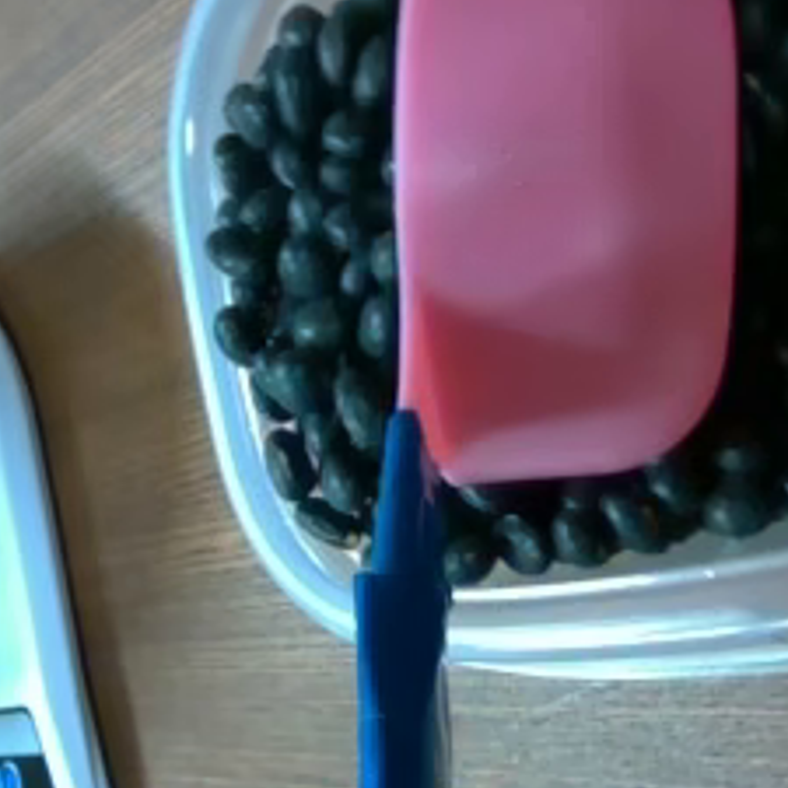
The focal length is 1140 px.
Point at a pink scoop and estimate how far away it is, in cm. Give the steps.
Pixel: (569, 50)
Opposite edges: (397, 182), (737, 182)
Span in the image = 737 - 397 = 340 px
Actual span ≈ 3.8 cm
Depth = focal length × actual span / span in the image = 1140 × 3.8 / 340 = 12.7 cm
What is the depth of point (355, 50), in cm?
15.8
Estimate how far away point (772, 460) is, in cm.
15.2
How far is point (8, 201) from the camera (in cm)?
36.1
